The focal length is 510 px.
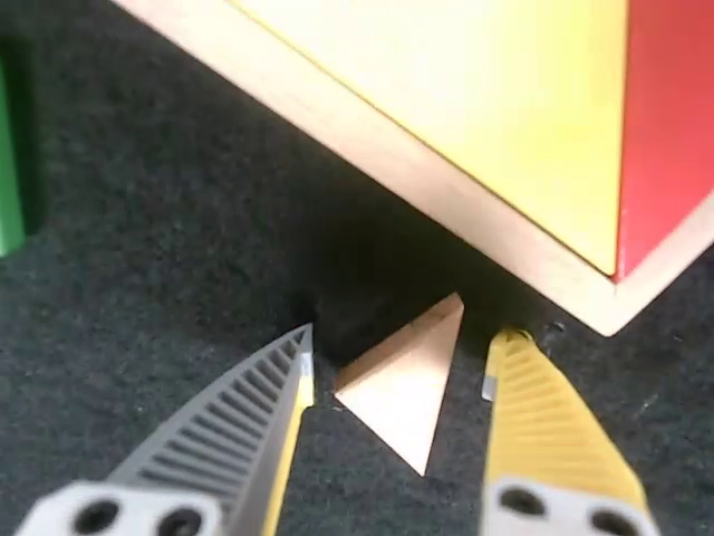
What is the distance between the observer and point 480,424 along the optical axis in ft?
0.417

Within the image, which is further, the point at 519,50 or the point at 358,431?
the point at 358,431

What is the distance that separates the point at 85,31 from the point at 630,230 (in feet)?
0.348

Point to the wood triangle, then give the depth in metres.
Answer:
(402, 385), 0.118 metres

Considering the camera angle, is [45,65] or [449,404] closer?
[45,65]

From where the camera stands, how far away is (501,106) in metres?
0.089

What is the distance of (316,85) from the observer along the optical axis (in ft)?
0.276

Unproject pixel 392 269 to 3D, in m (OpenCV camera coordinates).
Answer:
(0.010, 0.002, 0.109)

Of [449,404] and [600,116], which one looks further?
[449,404]

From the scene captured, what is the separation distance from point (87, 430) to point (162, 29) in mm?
97

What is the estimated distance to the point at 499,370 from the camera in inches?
4.23

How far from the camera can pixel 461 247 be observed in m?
0.107

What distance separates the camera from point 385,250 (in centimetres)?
10.7

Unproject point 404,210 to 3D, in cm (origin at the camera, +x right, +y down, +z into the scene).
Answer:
(1.2, -1.0, 10.3)

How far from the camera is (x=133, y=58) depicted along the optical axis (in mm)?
90

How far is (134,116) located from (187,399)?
6.6cm

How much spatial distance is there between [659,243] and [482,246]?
34mm

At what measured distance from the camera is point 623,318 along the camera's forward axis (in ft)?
0.357

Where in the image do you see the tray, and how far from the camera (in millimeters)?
(446,185), 94 millimeters
